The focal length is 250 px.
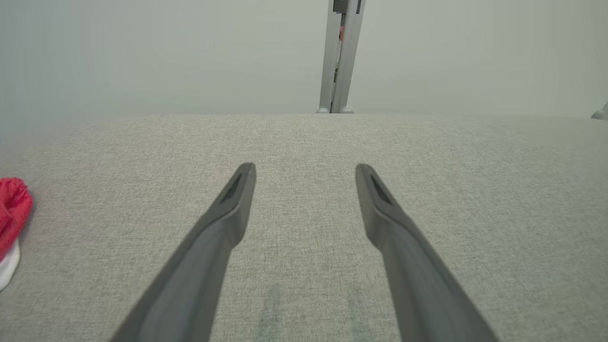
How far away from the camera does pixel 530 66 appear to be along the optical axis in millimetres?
663

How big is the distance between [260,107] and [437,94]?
484 millimetres

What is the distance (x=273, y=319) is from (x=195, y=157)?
0.172 meters

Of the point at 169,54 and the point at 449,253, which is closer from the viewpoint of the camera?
the point at 449,253

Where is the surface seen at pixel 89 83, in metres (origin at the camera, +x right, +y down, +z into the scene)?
(-0.486, -0.196, 0.522)

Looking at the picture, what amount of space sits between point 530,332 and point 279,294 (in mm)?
151

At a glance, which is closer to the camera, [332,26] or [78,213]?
[78,213]

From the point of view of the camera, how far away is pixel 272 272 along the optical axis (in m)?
0.164

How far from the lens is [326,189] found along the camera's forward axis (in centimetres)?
22.3

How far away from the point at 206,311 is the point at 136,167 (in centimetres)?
22.2

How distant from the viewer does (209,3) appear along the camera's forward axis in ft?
1.528

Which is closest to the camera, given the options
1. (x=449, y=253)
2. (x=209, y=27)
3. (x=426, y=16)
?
(x=449, y=253)

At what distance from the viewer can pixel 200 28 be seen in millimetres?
491

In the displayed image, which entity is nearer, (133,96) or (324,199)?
(324,199)

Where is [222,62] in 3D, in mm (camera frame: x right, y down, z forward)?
(-184, -245, 540)

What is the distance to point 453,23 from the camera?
56.3cm

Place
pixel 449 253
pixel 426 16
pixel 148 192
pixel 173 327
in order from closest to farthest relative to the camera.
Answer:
pixel 173 327 → pixel 449 253 → pixel 148 192 → pixel 426 16

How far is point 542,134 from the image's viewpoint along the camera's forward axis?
34.8 cm

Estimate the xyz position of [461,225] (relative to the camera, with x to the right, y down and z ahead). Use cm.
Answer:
(12.6, 4.3, 20.2)

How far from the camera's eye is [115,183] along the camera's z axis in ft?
0.706

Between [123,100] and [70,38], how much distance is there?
153 mm

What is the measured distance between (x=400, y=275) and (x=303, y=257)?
114 mm

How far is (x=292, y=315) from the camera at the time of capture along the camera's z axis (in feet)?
0.480
